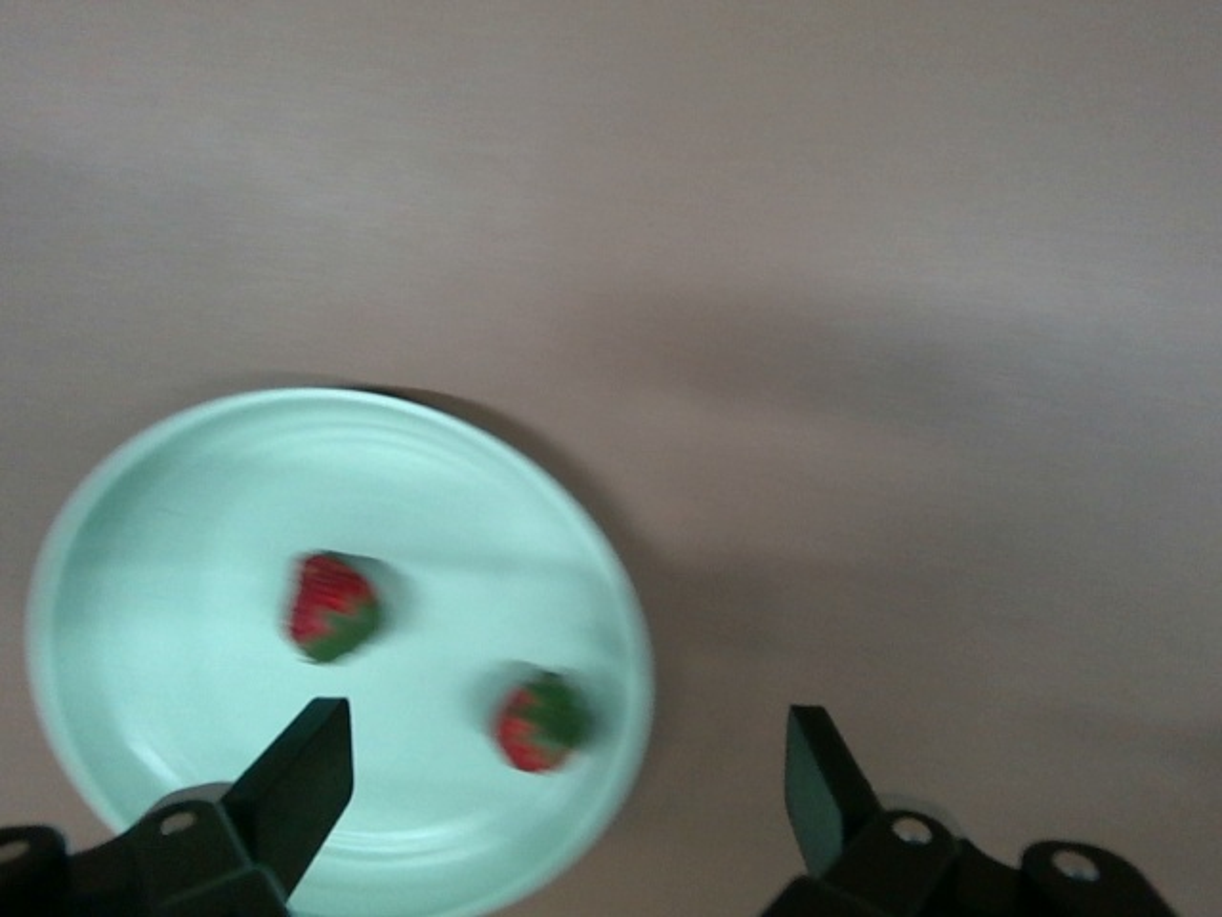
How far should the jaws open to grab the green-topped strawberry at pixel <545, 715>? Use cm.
Around 3.3 cm across.
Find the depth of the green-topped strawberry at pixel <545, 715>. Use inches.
Roughly 9.6 in.
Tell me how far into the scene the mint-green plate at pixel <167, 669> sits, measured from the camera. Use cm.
The depth is 25.9 cm.
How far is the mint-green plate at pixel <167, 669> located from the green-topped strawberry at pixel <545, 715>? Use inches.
5.4 in or so.
